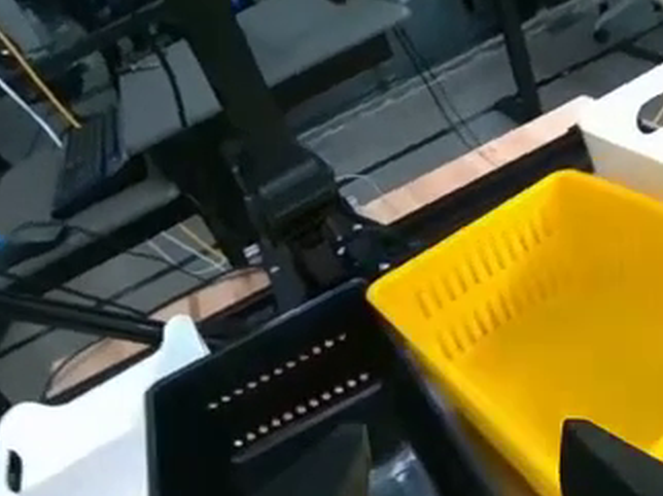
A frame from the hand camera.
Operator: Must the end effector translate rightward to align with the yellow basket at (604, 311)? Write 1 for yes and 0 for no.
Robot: 1
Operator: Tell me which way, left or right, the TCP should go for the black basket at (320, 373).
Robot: Left.
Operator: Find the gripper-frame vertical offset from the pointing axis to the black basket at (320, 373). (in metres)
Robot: Down 0.076 metres.
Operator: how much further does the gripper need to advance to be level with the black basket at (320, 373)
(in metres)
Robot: About 0.203 metres.
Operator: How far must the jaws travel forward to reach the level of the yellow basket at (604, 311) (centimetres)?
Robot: About 19.7 centimetres.
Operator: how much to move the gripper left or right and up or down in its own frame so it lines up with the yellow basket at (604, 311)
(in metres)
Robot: Right 0.079 metres, down 0.042 metres.
